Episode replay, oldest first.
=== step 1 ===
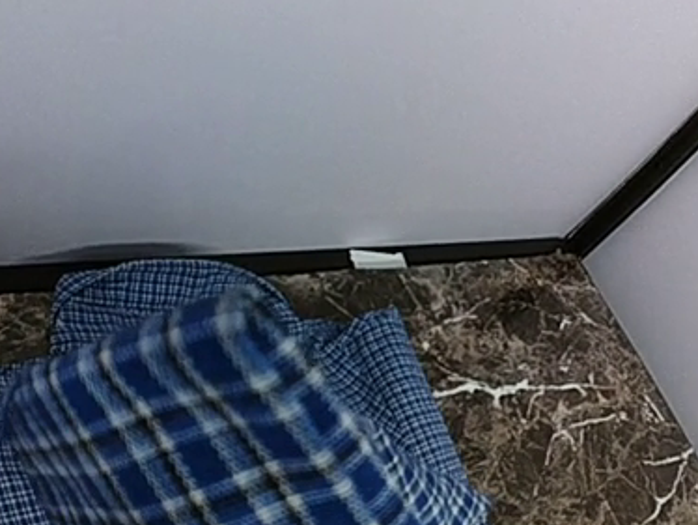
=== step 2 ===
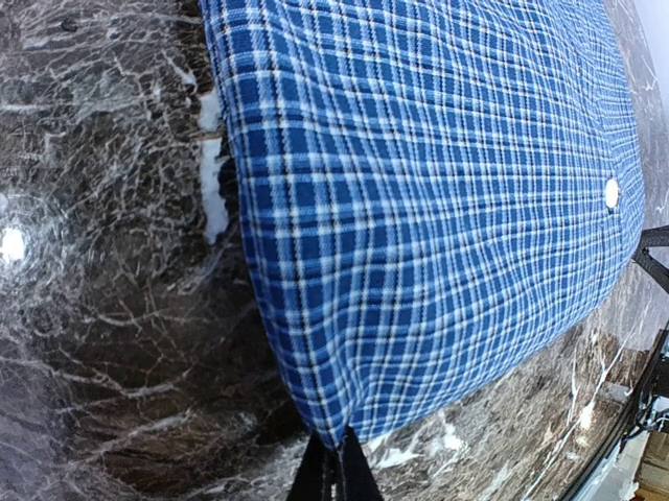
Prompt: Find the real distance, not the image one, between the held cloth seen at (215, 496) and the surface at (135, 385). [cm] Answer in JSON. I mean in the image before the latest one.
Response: {"estimate_cm": 1.7}

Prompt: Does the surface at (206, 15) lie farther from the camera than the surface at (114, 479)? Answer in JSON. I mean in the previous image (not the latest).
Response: {"estimate": true}

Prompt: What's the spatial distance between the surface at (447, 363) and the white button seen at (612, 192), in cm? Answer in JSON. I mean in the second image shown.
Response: {"estimate_cm": 11.9}

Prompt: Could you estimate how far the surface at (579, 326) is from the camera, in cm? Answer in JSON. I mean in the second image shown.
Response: {"estimate_cm": 18.9}

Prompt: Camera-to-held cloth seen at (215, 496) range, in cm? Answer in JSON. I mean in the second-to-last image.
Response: {"estimate_cm": 7.5}

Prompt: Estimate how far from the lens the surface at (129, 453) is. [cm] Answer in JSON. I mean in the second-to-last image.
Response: {"estimate_cm": 7.6}

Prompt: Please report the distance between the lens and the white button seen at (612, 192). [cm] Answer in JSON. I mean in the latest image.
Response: {"estimate_cm": 12.8}

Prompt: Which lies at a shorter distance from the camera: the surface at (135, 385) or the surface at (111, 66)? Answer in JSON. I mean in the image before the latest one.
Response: {"estimate": "surface at (135, 385)"}

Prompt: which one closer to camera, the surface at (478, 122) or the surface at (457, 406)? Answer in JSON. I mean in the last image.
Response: {"estimate": "surface at (478, 122)"}

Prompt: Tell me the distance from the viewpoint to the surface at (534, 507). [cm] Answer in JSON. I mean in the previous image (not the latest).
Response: {"estimate_cm": 50.0}

